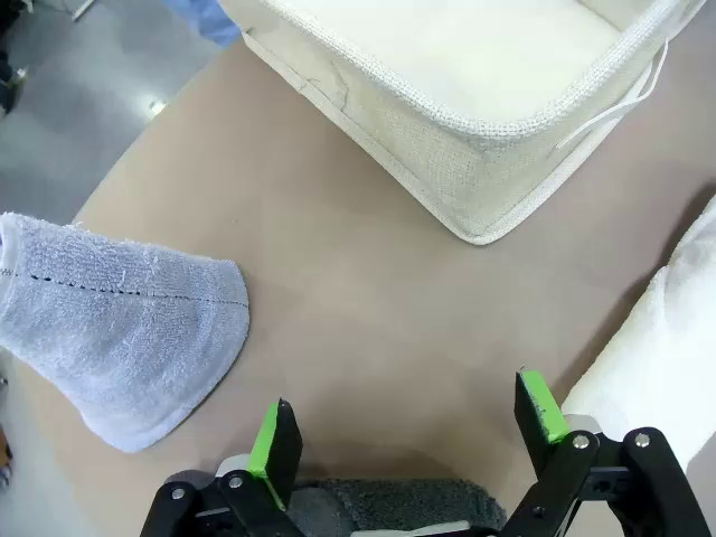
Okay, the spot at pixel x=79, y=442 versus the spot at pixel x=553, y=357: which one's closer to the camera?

spot at pixel x=553, y=357

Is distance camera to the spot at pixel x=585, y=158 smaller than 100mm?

nope

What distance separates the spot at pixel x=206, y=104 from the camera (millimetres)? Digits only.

307

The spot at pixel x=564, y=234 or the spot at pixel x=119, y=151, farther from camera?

spot at pixel x=119, y=151

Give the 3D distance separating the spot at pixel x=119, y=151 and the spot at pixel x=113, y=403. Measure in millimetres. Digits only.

1690

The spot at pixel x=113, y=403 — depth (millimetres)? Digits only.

207

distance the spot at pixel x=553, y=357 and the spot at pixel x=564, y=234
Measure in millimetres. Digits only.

77

